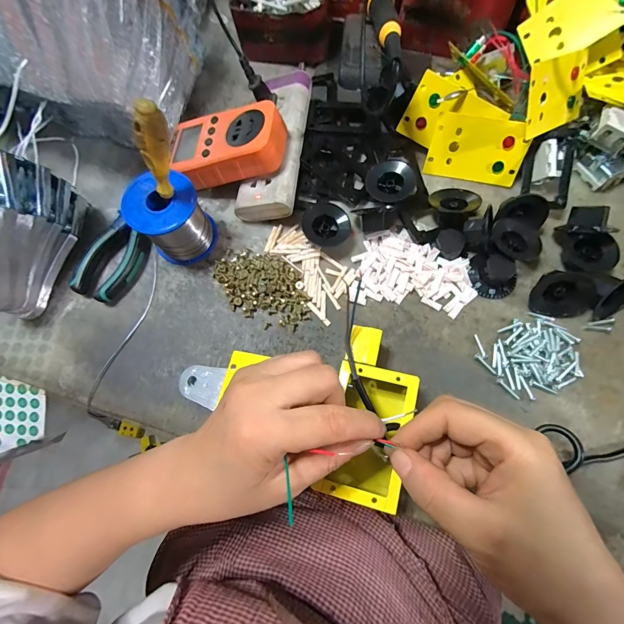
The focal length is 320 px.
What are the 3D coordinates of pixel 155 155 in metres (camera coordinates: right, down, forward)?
(-0.116, -0.116, 0.235)

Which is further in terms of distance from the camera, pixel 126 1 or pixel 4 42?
pixel 126 1

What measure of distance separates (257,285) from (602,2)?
0.41 m

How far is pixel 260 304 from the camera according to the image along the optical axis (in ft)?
1.02

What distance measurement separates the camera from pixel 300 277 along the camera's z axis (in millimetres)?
317

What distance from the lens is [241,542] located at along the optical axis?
0.34 m

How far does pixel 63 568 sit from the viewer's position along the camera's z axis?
0.685 ft

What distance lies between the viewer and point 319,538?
1.117ft

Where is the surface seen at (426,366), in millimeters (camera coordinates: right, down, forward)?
(106, 51, 295)

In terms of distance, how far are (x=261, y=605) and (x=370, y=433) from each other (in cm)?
16.7

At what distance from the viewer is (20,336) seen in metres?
0.31

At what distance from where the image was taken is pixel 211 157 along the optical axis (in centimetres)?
30.4

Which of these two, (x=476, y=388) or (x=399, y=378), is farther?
(x=476, y=388)

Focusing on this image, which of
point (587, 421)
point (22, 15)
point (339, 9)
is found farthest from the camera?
point (339, 9)

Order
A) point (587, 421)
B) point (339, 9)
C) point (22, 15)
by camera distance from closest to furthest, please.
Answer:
point (22, 15), point (587, 421), point (339, 9)

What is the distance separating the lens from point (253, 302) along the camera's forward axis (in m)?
0.31

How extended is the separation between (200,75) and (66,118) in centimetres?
16.5

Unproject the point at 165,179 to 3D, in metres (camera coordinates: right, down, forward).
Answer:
(-0.120, -0.108, 0.261)

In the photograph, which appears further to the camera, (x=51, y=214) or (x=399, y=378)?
(x=51, y=214)

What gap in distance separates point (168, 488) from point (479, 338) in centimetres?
28.0

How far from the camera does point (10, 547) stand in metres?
0.22

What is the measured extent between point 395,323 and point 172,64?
14.41 inches

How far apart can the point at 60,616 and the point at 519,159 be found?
54.7cm
